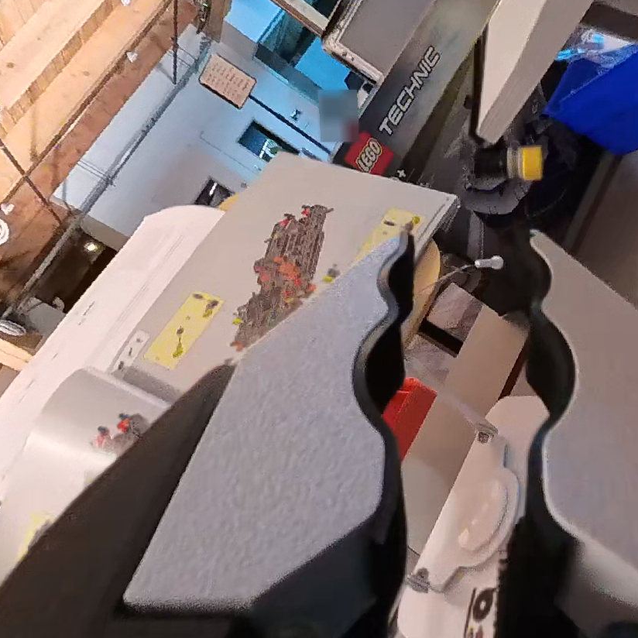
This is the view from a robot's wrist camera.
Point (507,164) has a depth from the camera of 5.5 inches.
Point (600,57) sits 22.7 inches from the camera.
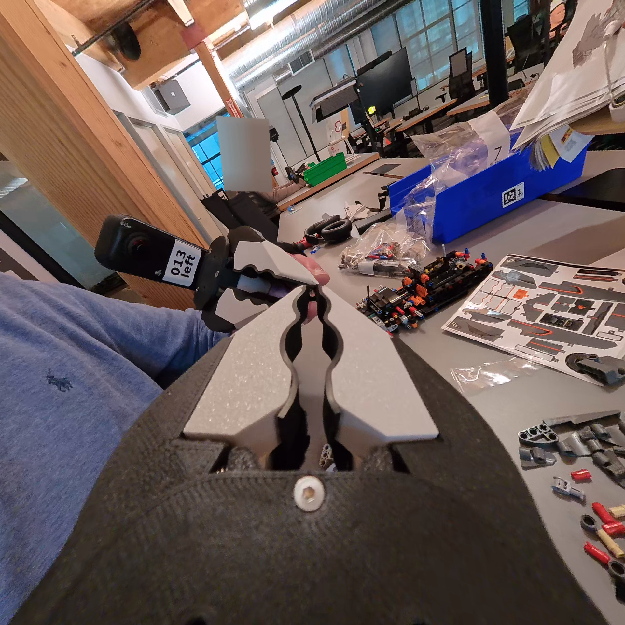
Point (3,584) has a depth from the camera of 6.8 inches.
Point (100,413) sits 10.7 inches from the camera.
